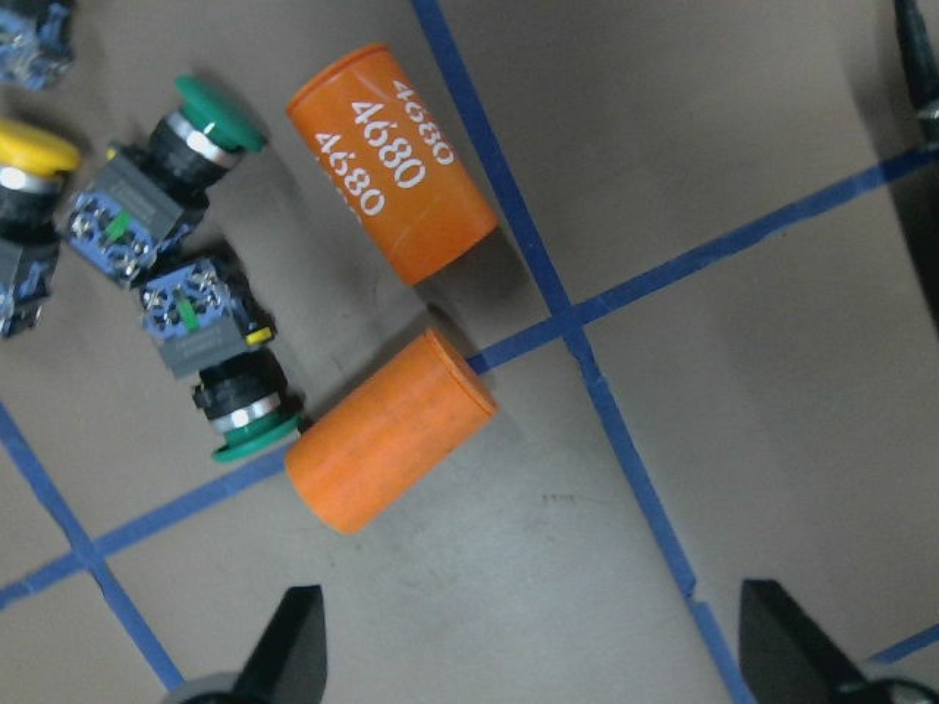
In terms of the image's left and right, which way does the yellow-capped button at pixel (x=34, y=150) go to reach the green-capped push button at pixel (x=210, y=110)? Right.
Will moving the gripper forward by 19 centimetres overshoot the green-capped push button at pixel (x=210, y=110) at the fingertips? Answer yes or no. Yes.
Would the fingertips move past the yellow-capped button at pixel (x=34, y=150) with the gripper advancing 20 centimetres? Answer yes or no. Yes.
